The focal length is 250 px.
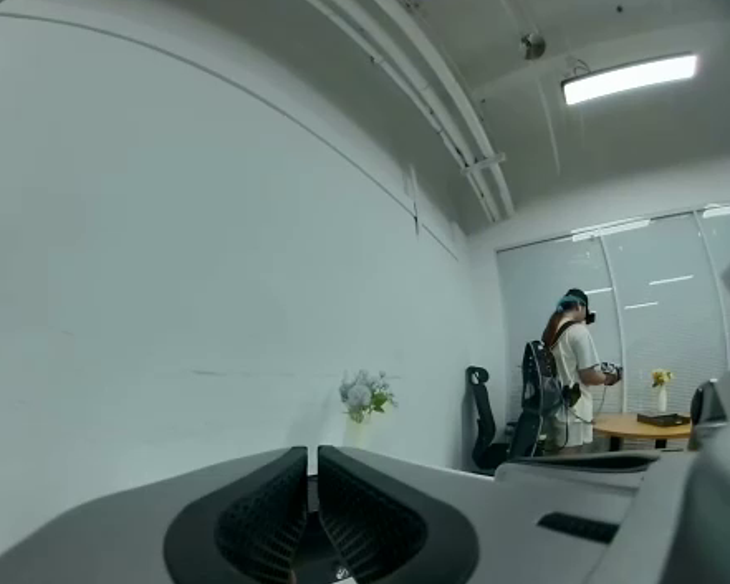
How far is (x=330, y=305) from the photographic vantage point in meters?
0.883

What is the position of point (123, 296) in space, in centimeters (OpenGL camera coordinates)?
(-49.9, 0.8, -37.7)

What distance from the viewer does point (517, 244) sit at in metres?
2.536

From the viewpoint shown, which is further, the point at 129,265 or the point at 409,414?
the point at 409,414

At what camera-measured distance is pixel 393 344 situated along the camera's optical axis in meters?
1.167

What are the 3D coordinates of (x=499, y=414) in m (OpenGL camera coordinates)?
(1.304, -1.094, -2.117)

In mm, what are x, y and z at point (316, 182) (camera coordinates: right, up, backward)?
(-180, 446, -976)

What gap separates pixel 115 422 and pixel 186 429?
0.160 m

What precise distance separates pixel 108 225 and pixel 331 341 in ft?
2.403

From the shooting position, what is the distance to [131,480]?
11.15 inches

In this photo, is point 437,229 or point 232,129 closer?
point 232,129

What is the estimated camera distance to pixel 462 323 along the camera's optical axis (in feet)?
6.984

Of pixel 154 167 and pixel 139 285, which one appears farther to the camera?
pixel 154 167

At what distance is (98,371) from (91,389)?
4.0 cm

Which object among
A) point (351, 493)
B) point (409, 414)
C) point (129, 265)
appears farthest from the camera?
point (409, 414)

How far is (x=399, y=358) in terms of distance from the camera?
119.5 cm

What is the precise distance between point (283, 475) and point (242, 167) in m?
0.860

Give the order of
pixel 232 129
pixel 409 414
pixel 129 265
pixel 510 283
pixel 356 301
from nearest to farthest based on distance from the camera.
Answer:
pixel 129 265 → pixel 232 129 → pixel 356 301 → pixel 409 414 → pixel 510 283

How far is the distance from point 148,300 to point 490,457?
2374 mm

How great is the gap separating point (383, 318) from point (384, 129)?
1.477 metres

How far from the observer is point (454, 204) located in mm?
2806

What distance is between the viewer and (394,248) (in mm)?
1373

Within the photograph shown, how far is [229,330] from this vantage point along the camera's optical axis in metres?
0.565
